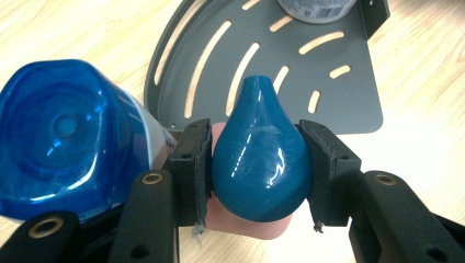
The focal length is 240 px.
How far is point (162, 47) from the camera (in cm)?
21.5
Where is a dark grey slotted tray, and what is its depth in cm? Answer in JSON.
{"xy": [348, 111], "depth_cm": 23.6}
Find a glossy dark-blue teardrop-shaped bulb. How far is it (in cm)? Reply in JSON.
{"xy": [262, 161], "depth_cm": 8.6}
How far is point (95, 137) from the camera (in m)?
0.06
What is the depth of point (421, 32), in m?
0.26
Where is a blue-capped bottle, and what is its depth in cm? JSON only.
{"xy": [82, 139], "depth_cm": 5.9}
